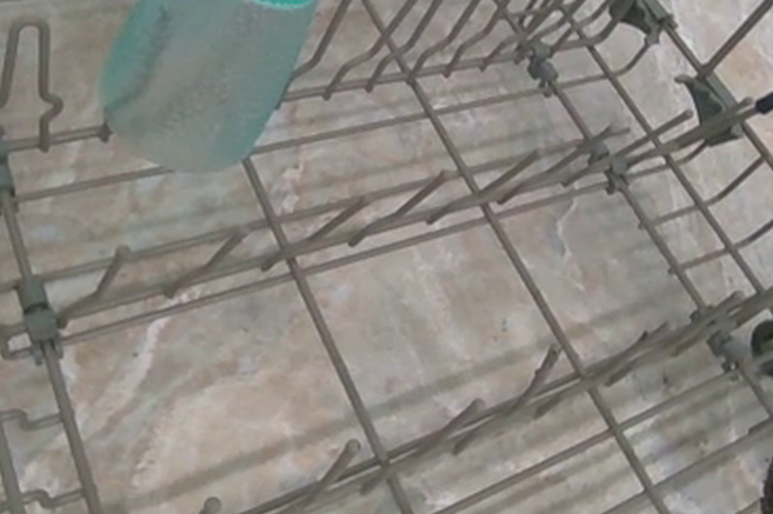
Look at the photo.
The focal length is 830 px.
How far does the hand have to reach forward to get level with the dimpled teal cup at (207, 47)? roughly 23.2 centimetres
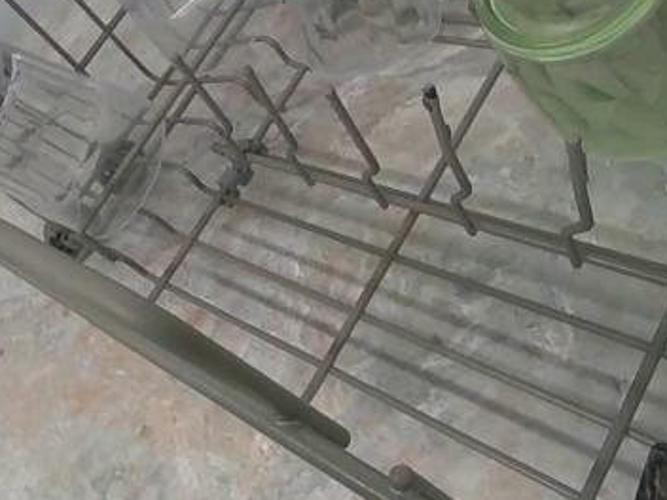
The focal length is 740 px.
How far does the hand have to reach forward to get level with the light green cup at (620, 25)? roughly 15.4 centimetres
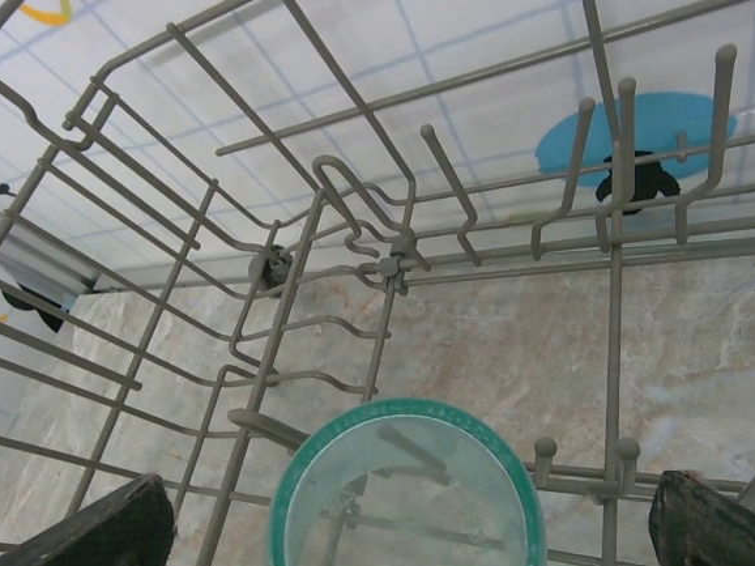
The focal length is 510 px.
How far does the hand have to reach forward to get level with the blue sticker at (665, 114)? roughly 17.7 centimetres
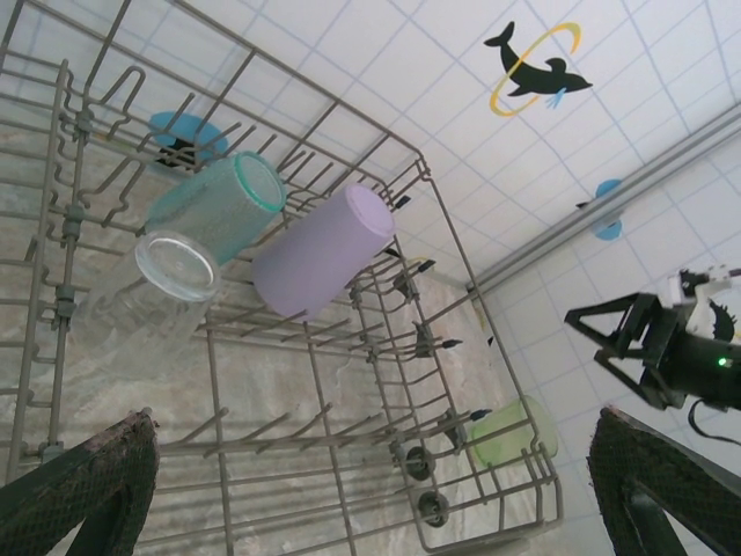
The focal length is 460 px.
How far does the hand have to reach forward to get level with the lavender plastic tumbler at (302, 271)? roughly 29.5 centimetres
